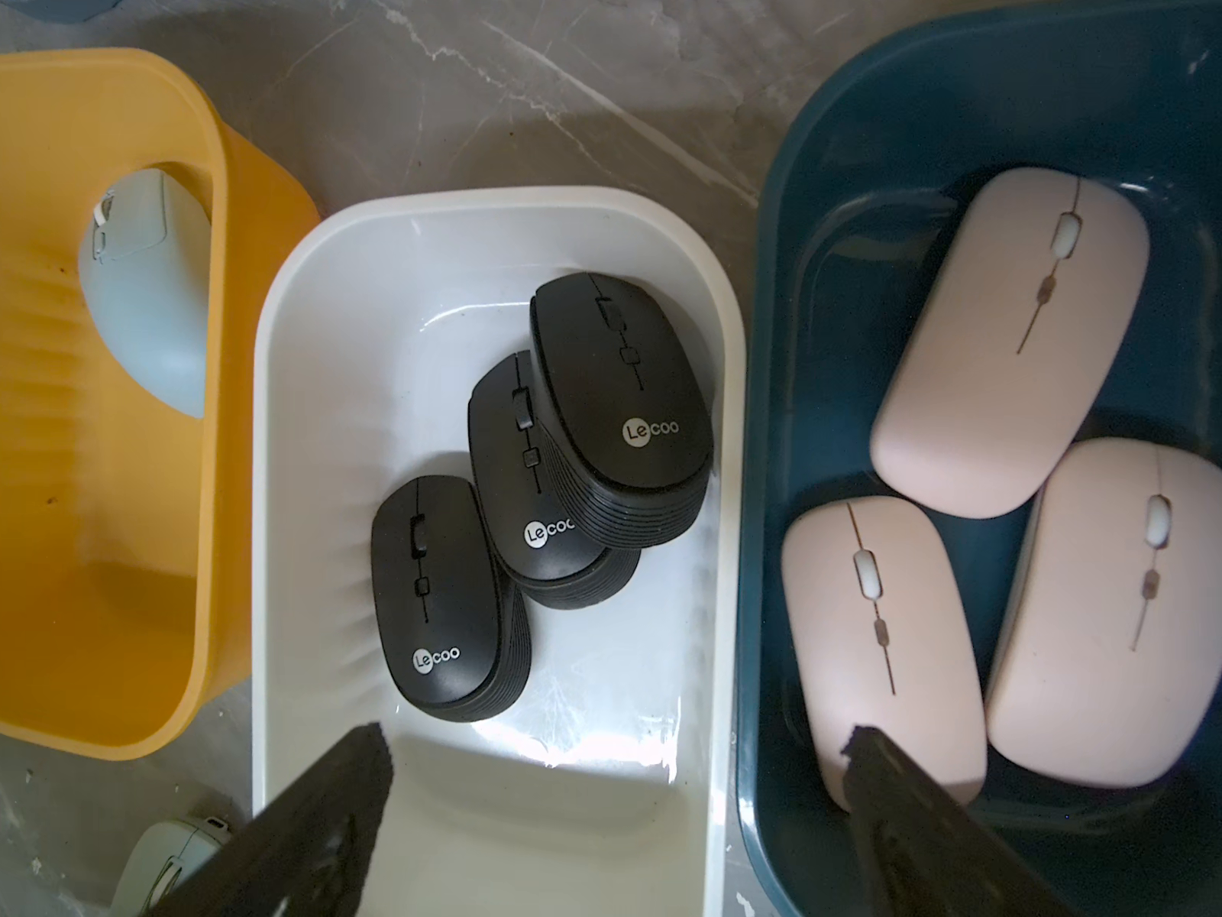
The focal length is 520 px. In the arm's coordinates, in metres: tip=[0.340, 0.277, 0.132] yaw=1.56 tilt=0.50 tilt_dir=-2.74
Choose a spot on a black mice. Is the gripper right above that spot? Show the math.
Black mice: pixel (447, 603)
Spot straight below the gripper: (661, 587)
Offset right in the picture ≈ -0.081 m
Offset up in the picture ≈ -0.004 m
Picture right, in the arm's axes = (cos(yaw), sin(yaw)) = (cos(1.56), sin(1.56)) = (0.011, 1.000)
Picture up, in the arm's axes = (-sin(yaw), cos(yaw)) = (-1.000, 0.011)
Move = offset right × picture right + offset up × picture up = -0.081 × (0.011, 1.000) + (-0.004) × (-1.000, 0.011) = (0.003, -0.081) m
New position = tip + move = (0.340, 0.277) + (0.003, -0.081) = (0.343, 0.196) m
Distance to move = √(0.003² + (-0.081)²) = 0.081 m
Lined up (within 0.02 m)? 0.081 ≥ 0.02, so no
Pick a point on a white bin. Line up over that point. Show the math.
White bin: pixel (554, 807)
Spot straight below the gripper: (661, 587)
Offset right in the picture ≈ -0.046 m
Offset up in the picture ≈ -0.096 m
Picture right, in the arm's axes = (cos(yaw), sin(yaw)) = (cos(1.56), sin(1.56)) = (0.011, 1.000)
Picture up, in the arm's axes = (-sin(yaw), cos(yaw)) = (-1.000, 0.011)
Move = offset right × picture right + offset up × picture up = -0.046 × (0.011, 1.000) + (-0.096) × (-1.000, 0.011) = (0.095, -0.047) m
New position = tip + move = (0.340, 0.277) + (0.095, -0.047) = (0.435, 0.230) m
Distance to move = √(0.095² + (-0.047)²) = 0.106 m
Lined up already (within 0.02 m)? 0.106 ≥ 0.02, so no
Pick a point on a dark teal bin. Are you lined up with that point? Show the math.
Dark teal bin: pixel (1165, 100)
Spot straight below the gripper: (661, 587)
Offset right in the picture ≈ 0.143 m
Offset up in the picture ≈ 0.146 m
Picture right, in the arm's axes = (cos(yaw), sin(yaw)) = (cos(1.56), sin(1.56)) = (0.011, 1.000)
Picture up, in the arm's axes = (-sin(yaw), cos(yaw)) = (-1.000, 0.011)
Move = offset right × picture right + offset up × picture up = 0.143 × (0.011, 1.000) + 0.146 × (-1.000, 0.011) = (-0.144, 0.145) m
New position = tip + move = (0.340, 0.277) + (-0.144, 0.145) = (0.196, 0.422) m
Distance to move = √((-0.144)² + 0.145²) = 0.204 m
Lined up (within 0.02 m)? 0.204 ≥ 0.02, so no
